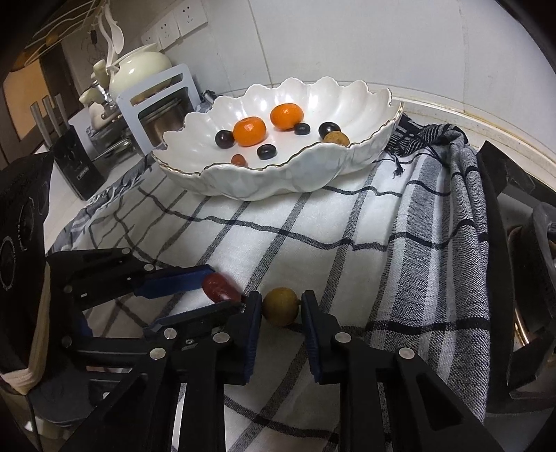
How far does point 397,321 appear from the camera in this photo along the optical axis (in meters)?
0.099

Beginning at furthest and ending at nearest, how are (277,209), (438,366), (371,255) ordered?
(277,209) → (371,255) → (438,366)

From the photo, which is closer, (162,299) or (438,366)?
(438,366)

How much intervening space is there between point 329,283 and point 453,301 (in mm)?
79

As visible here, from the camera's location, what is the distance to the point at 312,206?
0.184 meters

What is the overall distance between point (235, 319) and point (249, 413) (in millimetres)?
64

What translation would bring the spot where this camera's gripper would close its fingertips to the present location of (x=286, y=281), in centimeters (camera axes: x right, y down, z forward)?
(0.3, -0.8, 1.4)

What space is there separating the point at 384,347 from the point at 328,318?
3.7 cm

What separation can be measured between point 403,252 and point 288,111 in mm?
232

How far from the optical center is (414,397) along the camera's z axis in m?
0.042

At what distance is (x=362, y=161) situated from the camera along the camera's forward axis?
5.92 inches

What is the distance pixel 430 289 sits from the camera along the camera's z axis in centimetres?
10.7

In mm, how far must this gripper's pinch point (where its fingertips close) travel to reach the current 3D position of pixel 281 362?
40

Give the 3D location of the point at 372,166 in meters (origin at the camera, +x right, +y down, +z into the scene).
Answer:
(0.094, -0.075, 0.198)

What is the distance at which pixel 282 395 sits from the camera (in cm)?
9.6

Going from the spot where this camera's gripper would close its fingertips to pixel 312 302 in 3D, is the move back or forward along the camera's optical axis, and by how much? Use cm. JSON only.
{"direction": "back", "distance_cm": 2.3}

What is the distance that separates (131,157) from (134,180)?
249mm

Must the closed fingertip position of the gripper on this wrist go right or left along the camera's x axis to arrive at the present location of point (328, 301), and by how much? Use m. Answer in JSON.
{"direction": "right", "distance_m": 0.028}

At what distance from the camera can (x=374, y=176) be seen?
18.7 cm

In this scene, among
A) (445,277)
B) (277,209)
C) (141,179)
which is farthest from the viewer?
(141,179)

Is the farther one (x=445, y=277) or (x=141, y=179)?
(x=141, y=179)

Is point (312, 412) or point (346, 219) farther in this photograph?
point (346, 219)

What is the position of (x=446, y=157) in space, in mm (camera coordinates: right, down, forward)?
(181, -90, 172)

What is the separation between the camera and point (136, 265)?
120 millimetres

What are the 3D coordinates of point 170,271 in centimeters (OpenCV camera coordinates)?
(-7.5, 2.2, 13.0)

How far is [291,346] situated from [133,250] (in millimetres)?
200

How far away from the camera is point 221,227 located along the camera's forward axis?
19.1 centimetres
